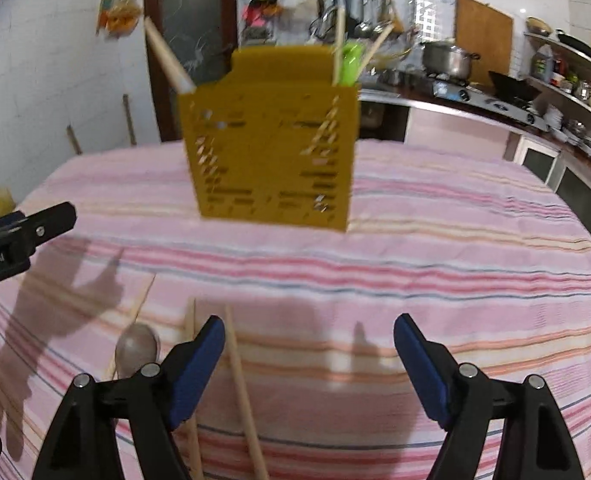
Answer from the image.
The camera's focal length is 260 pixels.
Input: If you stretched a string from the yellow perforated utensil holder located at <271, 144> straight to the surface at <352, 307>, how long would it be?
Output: roughly 13.8cm
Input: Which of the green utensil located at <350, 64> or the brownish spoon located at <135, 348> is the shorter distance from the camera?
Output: The brownish spoon is nearer the lens.
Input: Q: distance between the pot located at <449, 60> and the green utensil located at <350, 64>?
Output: My estimate is 103.2cm.
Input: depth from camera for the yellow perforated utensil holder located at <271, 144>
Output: Close to 20.0cm.
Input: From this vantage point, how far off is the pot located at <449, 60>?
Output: The depth is 78.6cm.
